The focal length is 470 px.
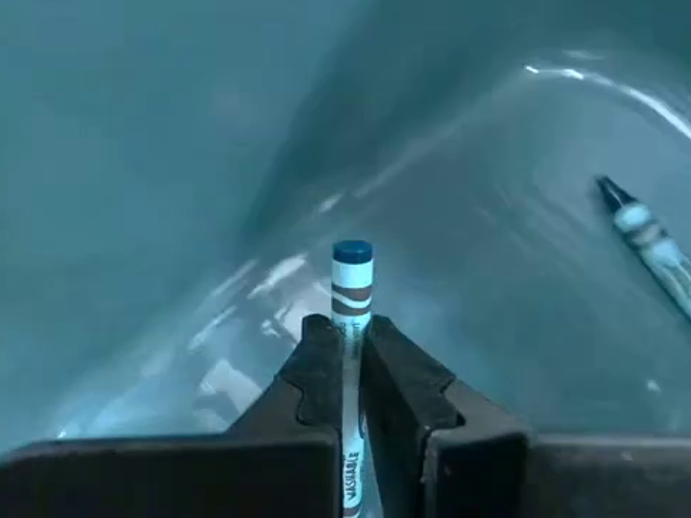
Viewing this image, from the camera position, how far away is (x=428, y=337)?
13.8 centimetres

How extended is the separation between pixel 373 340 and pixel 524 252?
6.7 centimetres

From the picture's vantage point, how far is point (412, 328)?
0.455 feet

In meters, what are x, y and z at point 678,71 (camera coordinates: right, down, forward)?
(0.089, -0.050, 0.129)

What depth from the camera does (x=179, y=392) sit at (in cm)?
14.4

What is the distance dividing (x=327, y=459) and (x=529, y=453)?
1.6 centimetres

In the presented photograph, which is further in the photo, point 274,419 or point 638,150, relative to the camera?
point 638,150

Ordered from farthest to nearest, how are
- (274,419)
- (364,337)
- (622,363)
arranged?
(622,363) → (364,337) → (274,419)

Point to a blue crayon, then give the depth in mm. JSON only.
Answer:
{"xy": [350, 311], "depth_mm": 96}

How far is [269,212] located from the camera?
0.138 meters

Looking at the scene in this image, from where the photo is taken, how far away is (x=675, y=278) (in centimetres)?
12.8

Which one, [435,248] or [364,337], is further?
[435,248]

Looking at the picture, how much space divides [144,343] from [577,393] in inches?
4.96

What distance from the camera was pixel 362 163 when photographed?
14.3cm

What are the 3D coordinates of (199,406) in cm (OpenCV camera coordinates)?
(-4.5, 4.6, 14.2)

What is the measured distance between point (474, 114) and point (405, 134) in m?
0.022

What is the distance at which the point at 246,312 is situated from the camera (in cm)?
14.6

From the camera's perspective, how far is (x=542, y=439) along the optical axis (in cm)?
3.7
